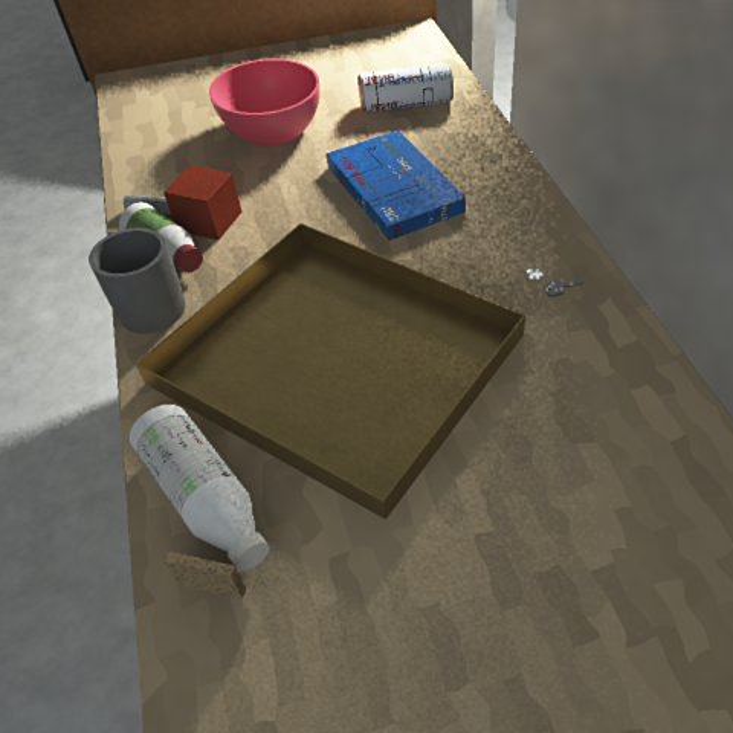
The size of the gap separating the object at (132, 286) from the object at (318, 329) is 3.5 cm.
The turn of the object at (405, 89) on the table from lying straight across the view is 7 deg.
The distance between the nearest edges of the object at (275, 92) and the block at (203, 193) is 11.1 cm.
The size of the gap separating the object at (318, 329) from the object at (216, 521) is 1.7 cm.
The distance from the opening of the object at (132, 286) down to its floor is 8.1 cm.
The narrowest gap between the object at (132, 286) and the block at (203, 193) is 8.5 cm.
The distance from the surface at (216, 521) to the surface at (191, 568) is 4.1 cm.
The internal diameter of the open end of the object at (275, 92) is 14.1 cm.
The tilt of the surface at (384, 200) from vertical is 90 deg.
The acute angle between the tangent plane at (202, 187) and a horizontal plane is 0 deg.
